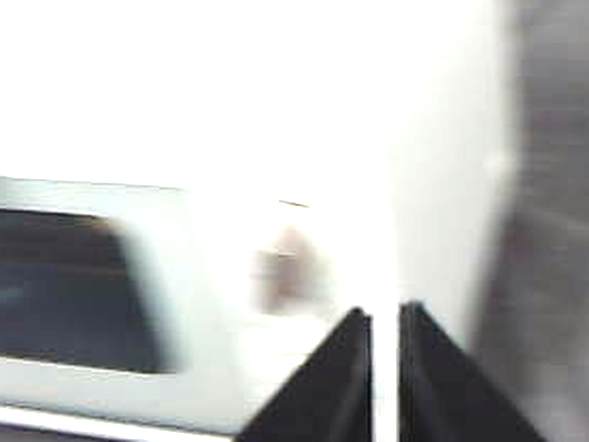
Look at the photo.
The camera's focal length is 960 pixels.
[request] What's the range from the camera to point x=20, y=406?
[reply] In camera coordinates, point x=20, y=406 has a depth of 47 cm.
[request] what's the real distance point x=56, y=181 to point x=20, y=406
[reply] The distance of point x=56, y=181 from point x=20, y=406 is about 16 cm.
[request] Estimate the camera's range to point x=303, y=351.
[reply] Point x=303, y=351 is at a depth of 36 cm.
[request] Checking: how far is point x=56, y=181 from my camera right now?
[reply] Along the camera's viewing axis, point x=56, y=181 is 34 cm out.
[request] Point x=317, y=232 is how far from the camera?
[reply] Along the camera's viewing axis, point x=317, y=232 is 31 cm out.
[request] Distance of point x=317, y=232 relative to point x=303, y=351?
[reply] Between point x=303, y=351 and point x=317, y=232, the distance is 6 cm.
